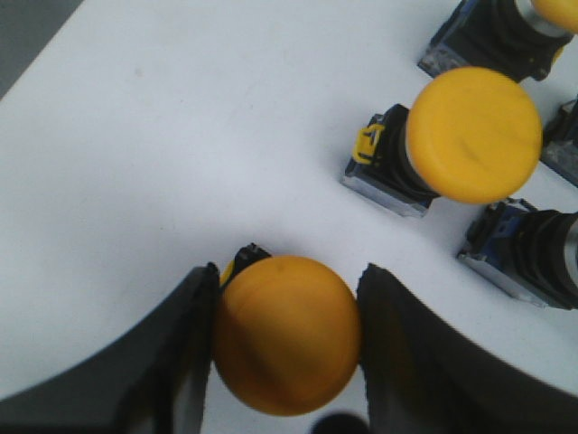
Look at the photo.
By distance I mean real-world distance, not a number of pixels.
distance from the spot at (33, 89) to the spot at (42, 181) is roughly 4 centimetres
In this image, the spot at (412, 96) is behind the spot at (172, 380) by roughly 12 centimetres.
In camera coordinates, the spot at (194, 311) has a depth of 10 centimetres.
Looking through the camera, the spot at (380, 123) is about 16 centimetres away.
